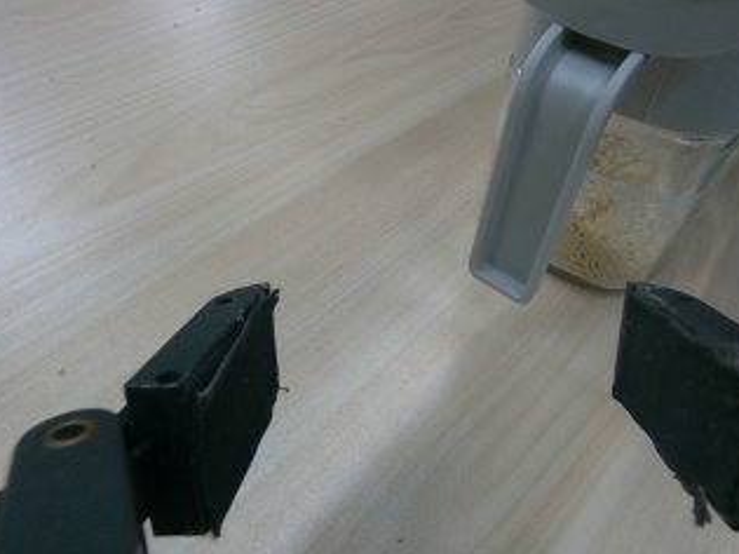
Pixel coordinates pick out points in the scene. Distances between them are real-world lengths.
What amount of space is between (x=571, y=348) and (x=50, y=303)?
176mm

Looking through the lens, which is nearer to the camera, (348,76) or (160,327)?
(160,327)

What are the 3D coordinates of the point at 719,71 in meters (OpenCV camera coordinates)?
(0.084, -0.049, 0.115)

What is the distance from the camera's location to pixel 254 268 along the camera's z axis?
189mm

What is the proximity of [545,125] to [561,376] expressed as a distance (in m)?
0.081

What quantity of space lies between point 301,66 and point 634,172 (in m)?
0.200

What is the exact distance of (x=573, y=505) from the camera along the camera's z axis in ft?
0.439

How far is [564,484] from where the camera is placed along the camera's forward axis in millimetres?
138

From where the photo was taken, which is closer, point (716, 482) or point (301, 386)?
point (716, 482)

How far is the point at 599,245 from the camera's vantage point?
165 mm

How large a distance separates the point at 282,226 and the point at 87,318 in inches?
2.89

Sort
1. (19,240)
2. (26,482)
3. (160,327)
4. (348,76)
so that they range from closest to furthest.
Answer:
(26,482)
(160,327)
(19,240)
(348,76)

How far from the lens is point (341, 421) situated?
5.95 inches

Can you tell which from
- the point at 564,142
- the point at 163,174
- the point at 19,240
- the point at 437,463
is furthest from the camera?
the point at 163,174

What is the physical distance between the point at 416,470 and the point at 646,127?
113 mm

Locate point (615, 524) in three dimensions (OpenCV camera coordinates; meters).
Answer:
(0.066, 0.066, 0.130)

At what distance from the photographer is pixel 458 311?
6.94 inches

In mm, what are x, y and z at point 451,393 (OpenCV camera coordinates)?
(26, 36, 156)

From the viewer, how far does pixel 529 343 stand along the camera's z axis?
0.548ft

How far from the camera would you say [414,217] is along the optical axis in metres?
0.206

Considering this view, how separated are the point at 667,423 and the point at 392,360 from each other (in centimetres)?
9.3

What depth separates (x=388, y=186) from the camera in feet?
0.716

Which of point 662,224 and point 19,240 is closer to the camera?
point 662,224
